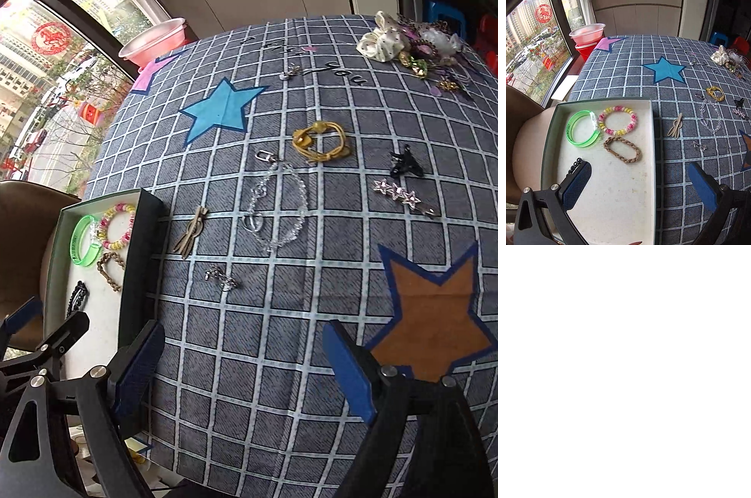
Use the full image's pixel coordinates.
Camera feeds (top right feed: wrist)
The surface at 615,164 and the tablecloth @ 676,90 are 0.21m apart.
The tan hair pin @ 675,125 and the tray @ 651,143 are 0.07m apart.
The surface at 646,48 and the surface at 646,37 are 0.12m apart.
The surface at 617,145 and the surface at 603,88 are 0.15m apart.
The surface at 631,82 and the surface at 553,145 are 0.23m apart.
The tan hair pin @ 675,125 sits 0.21m from the camera.
